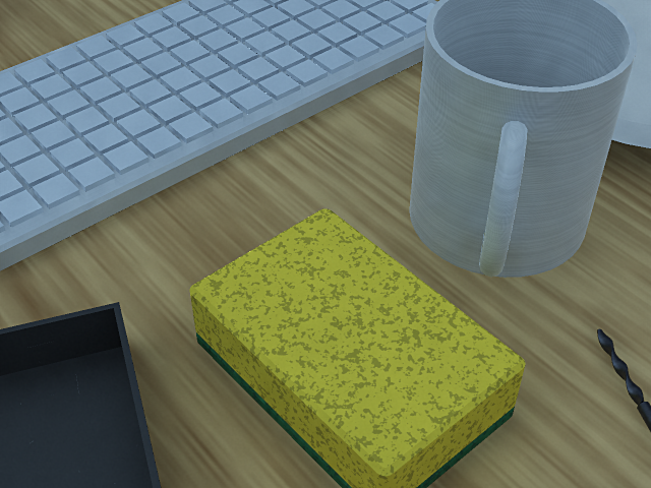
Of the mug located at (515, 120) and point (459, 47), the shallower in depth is the mug located at (515, 120).
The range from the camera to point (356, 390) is 32.8 cm.
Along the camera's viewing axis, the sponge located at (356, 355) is 34.0 cm out.
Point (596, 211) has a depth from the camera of 44.6 cm.
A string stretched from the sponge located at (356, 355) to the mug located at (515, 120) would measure 10.9 cm.
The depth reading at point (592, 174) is 38.8 cm.
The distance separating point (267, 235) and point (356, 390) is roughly 12.6 cm.
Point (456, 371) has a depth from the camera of 33.4 cm.
